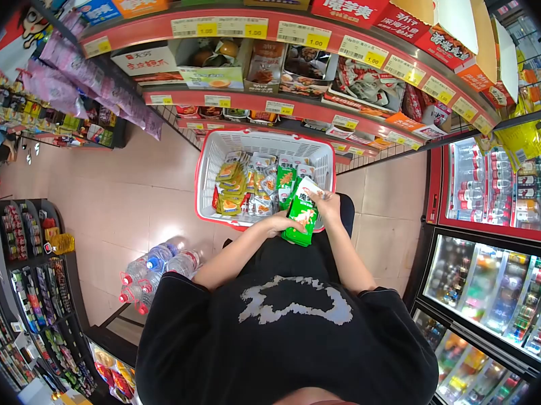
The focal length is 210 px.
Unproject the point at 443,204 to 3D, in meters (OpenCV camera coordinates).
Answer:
(1.422, 0.017, 1.272)

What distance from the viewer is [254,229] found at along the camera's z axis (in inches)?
17.78

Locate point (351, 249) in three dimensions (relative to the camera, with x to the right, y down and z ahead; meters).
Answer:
(0.176, 0.102, 0.423)

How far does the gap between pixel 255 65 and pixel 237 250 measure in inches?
15.47

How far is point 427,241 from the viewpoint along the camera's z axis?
1.355 m

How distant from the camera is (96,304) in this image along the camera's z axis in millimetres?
1316

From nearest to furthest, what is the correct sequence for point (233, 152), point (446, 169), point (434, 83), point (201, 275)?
point (434, 83) < point (201, 275) < point (233, 152) < point (446, 169)

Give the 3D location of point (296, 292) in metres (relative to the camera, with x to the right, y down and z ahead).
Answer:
(0.041, 0.140, 0.302)

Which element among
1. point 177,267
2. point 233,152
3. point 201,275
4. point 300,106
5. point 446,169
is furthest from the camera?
point 446,169

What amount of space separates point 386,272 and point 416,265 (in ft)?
0.991

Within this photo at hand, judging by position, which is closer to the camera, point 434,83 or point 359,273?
point 434,83

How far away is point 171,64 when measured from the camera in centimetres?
29.4

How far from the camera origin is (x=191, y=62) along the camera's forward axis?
0.321 m

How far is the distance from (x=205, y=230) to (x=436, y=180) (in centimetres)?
188.8

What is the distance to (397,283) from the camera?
1.493 meters

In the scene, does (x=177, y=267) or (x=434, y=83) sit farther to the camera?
(x=177, y=267)

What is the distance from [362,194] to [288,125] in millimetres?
1003

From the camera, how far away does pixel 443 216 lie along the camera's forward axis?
4.134 feet

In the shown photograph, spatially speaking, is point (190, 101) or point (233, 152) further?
point (233, 152)

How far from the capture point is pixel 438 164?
4.276 feet

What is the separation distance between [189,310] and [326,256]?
37.0 cm

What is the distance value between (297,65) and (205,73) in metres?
0.205

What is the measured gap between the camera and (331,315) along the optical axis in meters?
0.247
